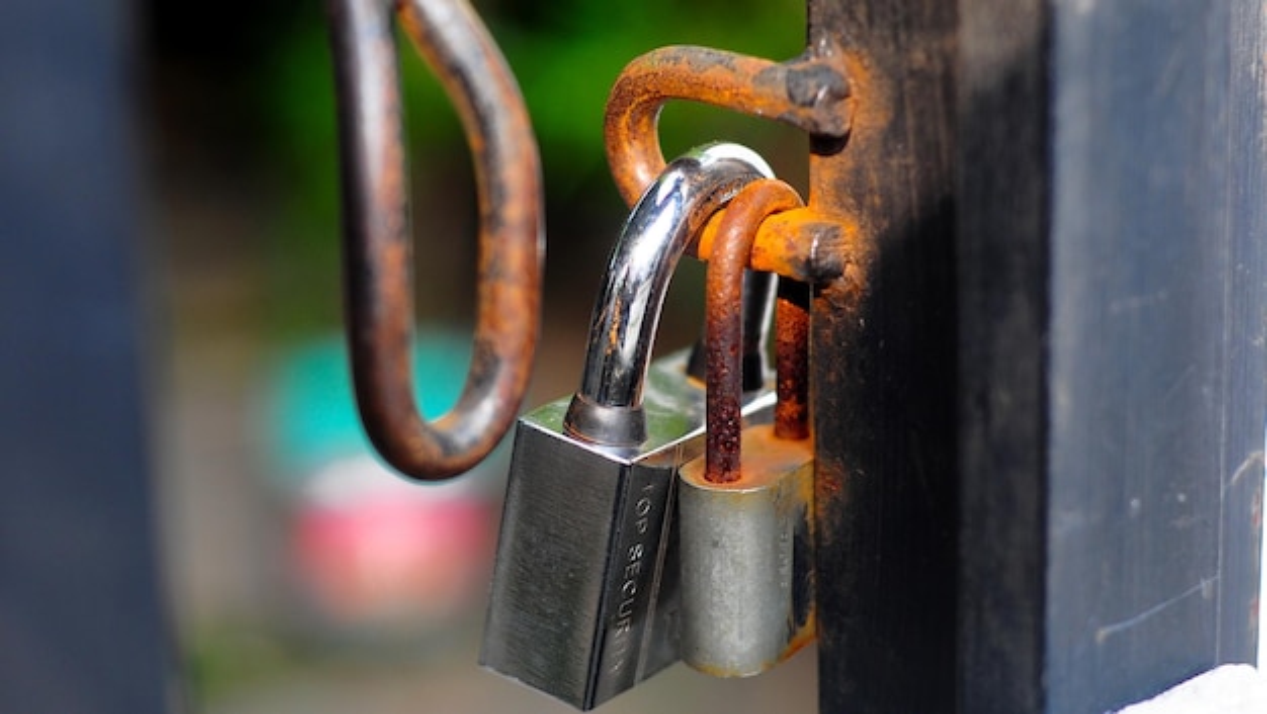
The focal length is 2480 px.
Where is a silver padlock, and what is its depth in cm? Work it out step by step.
Position in the image: (747, 480)
Edge pixels: (743, 674), (755, 185)
Apparent span = √((755 − 743)² + (674 − 185)²) = 489 px
Actual span ≈ 6.8 cm
Depth = focal length × actual span / apparent span = 2480 × 6.8 / 489 = 34.5 cm
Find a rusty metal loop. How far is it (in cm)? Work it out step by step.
Position in the image: (733, 324)
Edge pixels: (713, 482), (753, 183)
Apparent span = √((753 − 713)² + (482 − 183)²) = 302 px
Actual span ≈ 4.1 cm
Depth = focal length × actual span / apparent span = 2480 × 4.1 / 302 = 33.7 cm
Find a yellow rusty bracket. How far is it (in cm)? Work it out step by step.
Position in the image: (751, 96)
Edge pixels: (632, 61), (863, 245)
Apparent span = √((863 − 632)² + (245 − 61)²) = 295 px
Actual span ≈ 3.9 cm
Depth = focal length × actual span / apparent span = 2480 × 3.9 / 295 = 32.8 cm
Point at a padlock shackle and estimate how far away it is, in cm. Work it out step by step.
Position in the image: (648, 286)
Edge pixels: (583, 435), (713, 144)
Apparent span = √((713 − 583)² + (435 − 144)²) = 319 px
Actual span ≈ 4.4 cm
Depth = focal length × actual span / apparent span = 2480 × 4.4 / 319 = 34.2 cm
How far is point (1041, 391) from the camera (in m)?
0.301
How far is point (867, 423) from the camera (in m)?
0.330
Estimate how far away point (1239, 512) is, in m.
0.332
